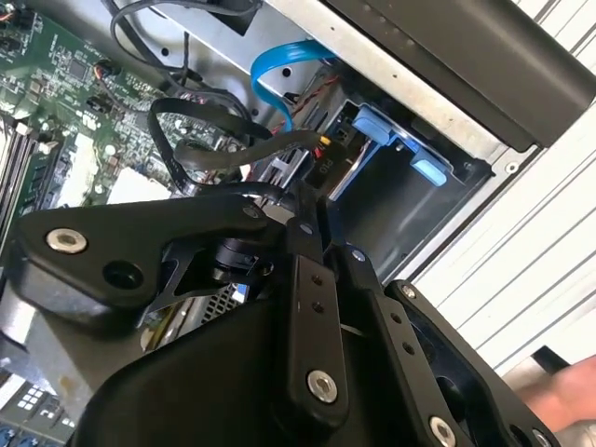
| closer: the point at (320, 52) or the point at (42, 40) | The point at (320, 52) |
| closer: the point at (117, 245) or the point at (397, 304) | The point at (117, 245) |
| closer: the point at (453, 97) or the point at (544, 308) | The point at (453, 97) |
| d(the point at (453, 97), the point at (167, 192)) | 25 cm |
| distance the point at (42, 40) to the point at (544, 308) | 52 cm |
